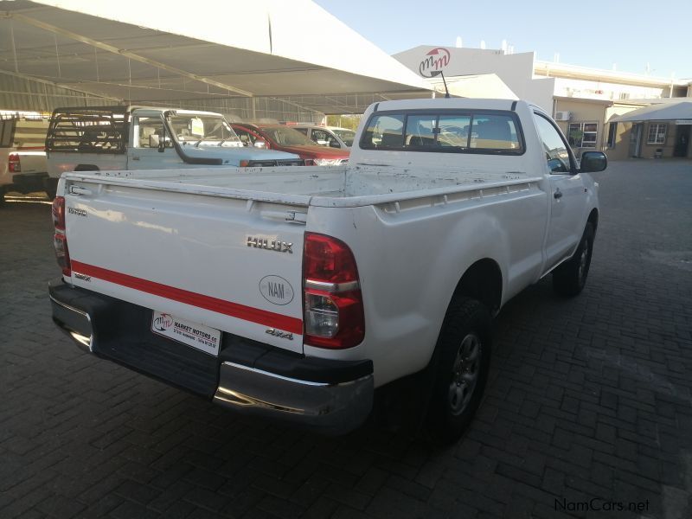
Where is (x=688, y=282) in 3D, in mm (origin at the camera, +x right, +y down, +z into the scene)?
(4077, 273, 6168)

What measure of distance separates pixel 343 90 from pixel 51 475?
606 inches

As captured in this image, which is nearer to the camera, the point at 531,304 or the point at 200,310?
the point at 200,310

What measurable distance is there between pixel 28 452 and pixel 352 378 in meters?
1.94

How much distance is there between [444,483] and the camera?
8.44ft

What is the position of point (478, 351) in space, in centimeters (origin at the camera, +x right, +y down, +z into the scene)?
(76, 53, 297)

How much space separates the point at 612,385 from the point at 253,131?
1148 centimetres

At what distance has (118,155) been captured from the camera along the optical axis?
9.12m

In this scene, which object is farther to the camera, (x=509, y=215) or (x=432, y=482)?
(x=509, y=215)

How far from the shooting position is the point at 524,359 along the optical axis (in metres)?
4.02

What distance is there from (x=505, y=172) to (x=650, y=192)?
1419cm

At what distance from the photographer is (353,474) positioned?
2637 mm

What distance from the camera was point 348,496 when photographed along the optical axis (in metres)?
2.48

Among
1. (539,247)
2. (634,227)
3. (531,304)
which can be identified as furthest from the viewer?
(634,227)

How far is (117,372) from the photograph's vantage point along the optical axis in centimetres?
366

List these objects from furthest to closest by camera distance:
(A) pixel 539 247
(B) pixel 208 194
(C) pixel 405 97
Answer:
(C) pixel 405 97 → (A) pixel 539 247 → (B) pixel 208 194

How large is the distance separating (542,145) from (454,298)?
2.06 m

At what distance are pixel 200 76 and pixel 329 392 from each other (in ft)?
50.3

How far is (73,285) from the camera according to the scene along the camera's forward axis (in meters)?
2.93

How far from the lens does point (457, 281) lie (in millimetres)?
2584

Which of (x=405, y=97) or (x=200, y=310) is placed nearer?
(x=200, y=310)

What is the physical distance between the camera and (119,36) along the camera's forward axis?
10.5 m

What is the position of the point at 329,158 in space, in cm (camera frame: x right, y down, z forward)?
(-40, -239, 1225)
